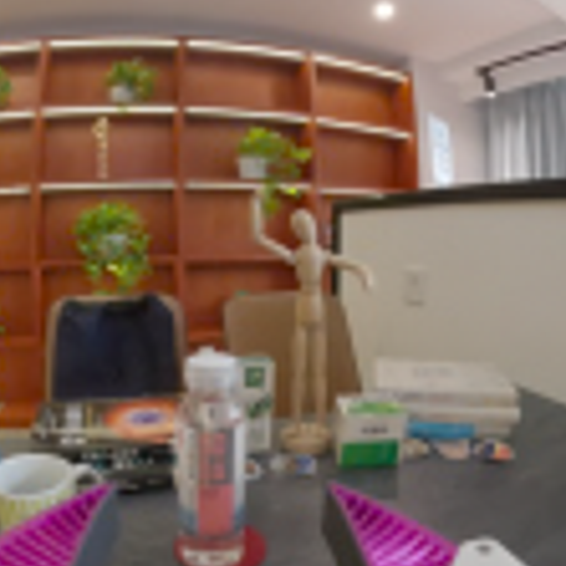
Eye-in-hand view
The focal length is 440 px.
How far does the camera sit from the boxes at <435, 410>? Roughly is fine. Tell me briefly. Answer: Roughly 2 ft from the viewpoint.
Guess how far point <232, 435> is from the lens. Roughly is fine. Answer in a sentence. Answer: The camera is 1 ft from point <232, 435>.
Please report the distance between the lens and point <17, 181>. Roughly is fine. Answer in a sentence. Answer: The camera is 7 ft from point <17, 181>.
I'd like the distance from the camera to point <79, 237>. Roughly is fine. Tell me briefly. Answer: Roughly 7 ft.
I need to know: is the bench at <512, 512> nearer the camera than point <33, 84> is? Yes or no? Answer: yes
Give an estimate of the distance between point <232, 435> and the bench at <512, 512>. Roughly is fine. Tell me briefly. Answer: roughly 1 ft
